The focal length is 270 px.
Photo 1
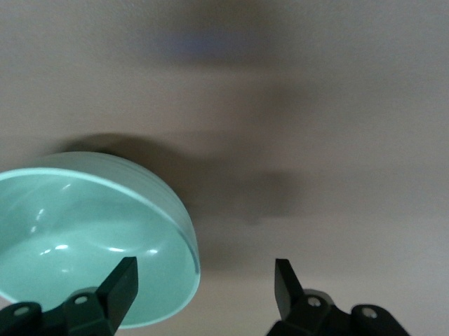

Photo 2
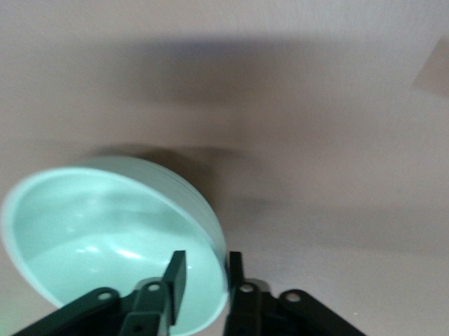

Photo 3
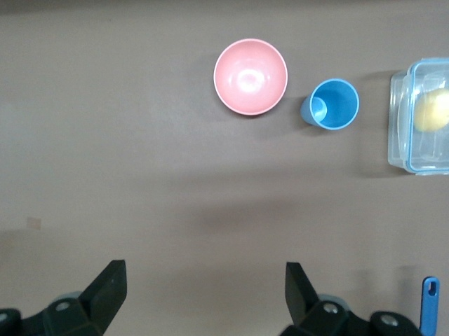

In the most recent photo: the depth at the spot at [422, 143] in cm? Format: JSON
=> {"value_cm": 52.1}
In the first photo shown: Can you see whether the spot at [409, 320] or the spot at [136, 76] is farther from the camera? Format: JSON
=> {"value": "spot at [409, 320]"}
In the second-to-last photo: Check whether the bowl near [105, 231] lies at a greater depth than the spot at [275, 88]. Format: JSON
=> {"value": true}
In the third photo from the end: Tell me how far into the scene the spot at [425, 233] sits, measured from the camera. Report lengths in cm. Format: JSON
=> {"value_cm": 22.1}
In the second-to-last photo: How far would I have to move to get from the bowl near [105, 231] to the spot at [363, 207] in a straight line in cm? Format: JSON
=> {"value_cm": 18.5}
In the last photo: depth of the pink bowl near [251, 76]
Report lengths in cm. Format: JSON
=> {"value_cm": 53.5}
